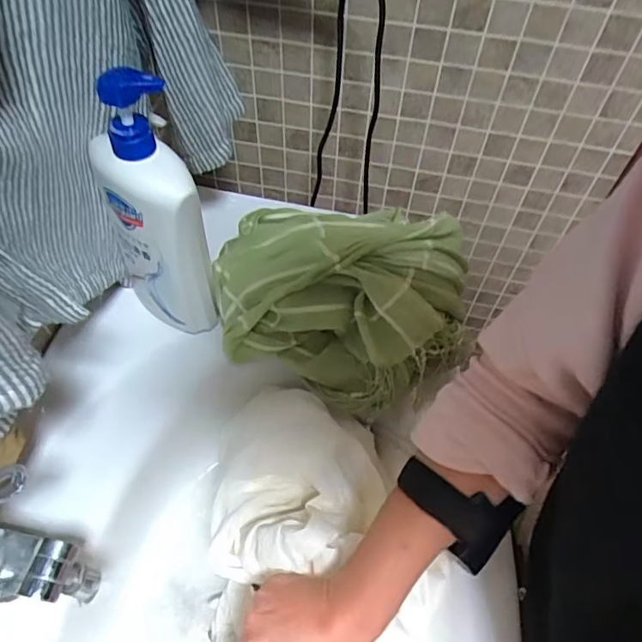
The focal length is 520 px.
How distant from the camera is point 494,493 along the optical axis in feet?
1.20

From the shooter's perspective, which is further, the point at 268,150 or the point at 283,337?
the point at 268,150

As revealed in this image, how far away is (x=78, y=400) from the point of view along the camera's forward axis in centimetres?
54.4

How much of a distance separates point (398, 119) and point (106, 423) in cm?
54.0

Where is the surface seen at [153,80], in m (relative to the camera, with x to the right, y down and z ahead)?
(-0.126, -0.181, 0.388)

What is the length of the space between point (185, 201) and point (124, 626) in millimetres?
448

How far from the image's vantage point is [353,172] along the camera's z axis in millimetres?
807

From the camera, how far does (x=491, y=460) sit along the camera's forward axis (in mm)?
350

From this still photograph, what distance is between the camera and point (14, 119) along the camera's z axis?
0.39 metres

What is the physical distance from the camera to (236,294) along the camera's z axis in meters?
0.54

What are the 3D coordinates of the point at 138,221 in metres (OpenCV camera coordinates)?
(-0.163, -0.089, 0.460)

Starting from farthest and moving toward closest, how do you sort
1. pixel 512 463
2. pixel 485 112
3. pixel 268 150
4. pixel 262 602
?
pixel 268 150 > pixel 485 112 > pixel 262 602 > pixel 512 463

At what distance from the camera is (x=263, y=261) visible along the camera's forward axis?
0.53 metres

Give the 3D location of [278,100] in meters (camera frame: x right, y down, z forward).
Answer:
(-0.060, -0.311, 0.728)

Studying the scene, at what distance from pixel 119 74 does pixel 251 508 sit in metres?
0.39

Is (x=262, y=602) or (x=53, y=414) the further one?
(x=53, y=414)

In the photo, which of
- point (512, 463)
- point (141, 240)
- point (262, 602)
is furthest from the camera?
point (141, 240)

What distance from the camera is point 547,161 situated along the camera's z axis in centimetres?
71.0

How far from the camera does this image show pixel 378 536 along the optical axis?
0.37 m

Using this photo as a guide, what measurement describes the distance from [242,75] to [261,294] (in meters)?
0.36

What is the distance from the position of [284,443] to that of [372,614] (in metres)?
0.18

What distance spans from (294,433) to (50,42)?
0.39 meters
